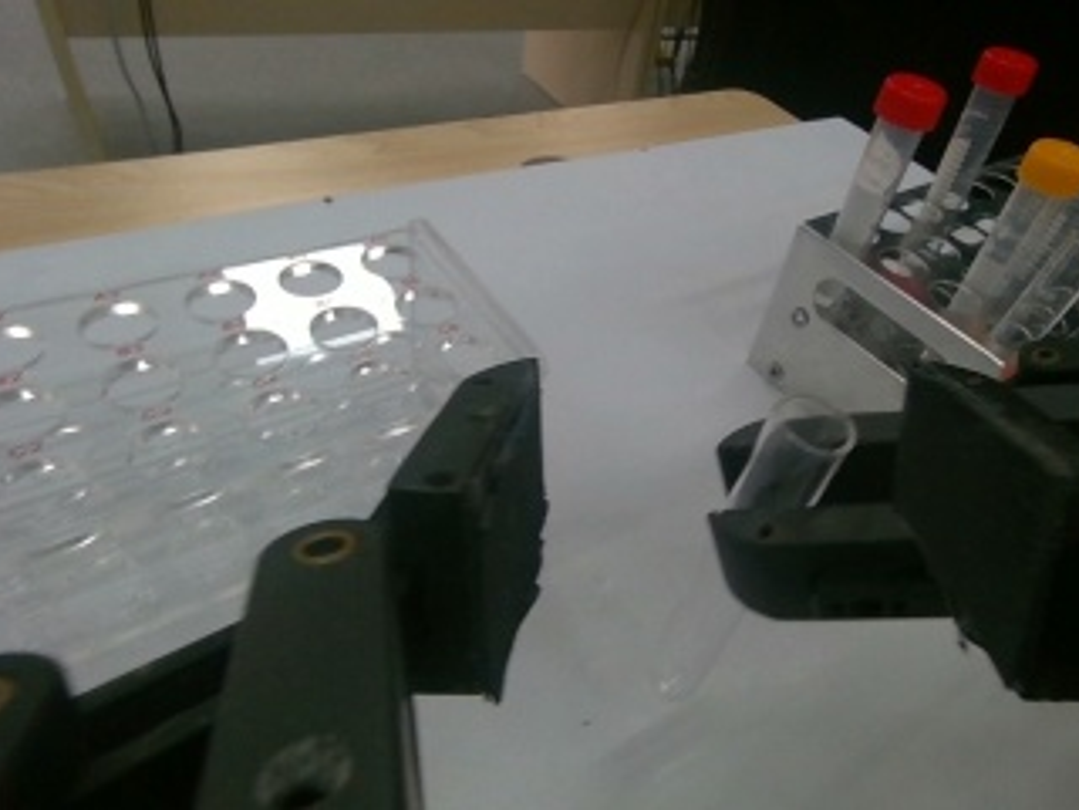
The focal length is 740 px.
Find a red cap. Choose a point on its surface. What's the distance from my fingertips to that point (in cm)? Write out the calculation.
Where the fingertips would meet: at (712, 418), depth ≈ 11.2 cm
Red cap: at (912, 96), depth ≈ 23.8 cm
Ahead = object depth − fingertip depth = 23.8 − 11.2 = 12.6 cm
Right of the fingertips ≈ 7.7 cm
Down from the fingertips ≈ -10.3 cm
Total distance = √(ahead² + right² + down²) = √(12.6² + 7.7² + (-10.3)²) = 18.0 cm
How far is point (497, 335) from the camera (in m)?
0.207
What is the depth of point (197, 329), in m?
0.188
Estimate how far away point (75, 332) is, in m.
0.179
